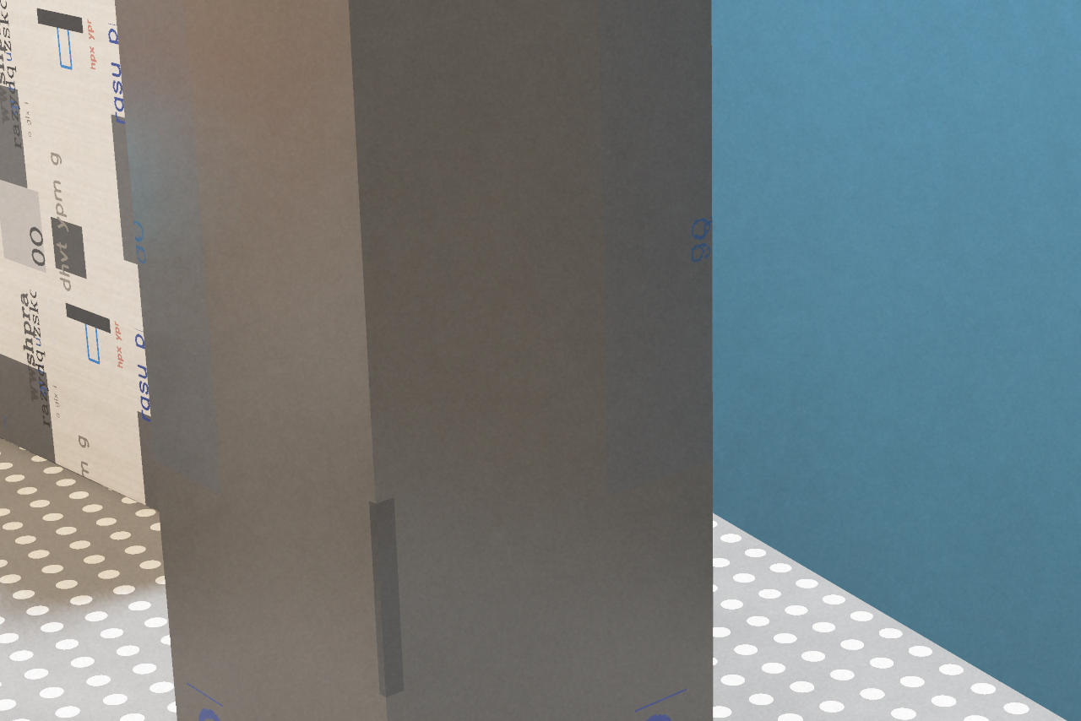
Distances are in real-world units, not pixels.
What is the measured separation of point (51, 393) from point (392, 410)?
28.2 cm

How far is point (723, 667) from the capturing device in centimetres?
50.2

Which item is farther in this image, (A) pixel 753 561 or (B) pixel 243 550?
(A) pixel 753 561

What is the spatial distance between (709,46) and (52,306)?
275 millimetres

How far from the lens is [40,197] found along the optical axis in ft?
1.956

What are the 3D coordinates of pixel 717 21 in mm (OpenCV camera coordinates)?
(62, -119, 812)

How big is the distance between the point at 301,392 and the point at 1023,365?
380 millimetres

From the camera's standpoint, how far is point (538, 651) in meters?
0.390

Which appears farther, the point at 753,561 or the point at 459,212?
the point at 753,561

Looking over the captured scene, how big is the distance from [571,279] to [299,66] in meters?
0.058

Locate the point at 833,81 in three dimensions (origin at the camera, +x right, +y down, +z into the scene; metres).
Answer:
(0.096, -0.091, 0.758)

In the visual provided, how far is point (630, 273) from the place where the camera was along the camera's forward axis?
0.383m

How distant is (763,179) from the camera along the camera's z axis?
2.642 ft

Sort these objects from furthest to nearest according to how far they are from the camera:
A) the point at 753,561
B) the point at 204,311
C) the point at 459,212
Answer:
the point at 753,561, the point at 204,311, the point at 459,212

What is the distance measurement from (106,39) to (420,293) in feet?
0.747

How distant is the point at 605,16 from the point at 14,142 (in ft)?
0.904

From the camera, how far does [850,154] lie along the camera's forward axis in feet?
2.486

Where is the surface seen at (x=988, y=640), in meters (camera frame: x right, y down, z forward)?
(0.143, 0.090, 0.741)

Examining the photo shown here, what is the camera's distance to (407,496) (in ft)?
1.191

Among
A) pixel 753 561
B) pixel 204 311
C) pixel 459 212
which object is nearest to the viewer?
pixel 459 212

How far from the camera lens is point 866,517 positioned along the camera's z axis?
2.586 ft

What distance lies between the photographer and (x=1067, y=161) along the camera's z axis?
0.667 m
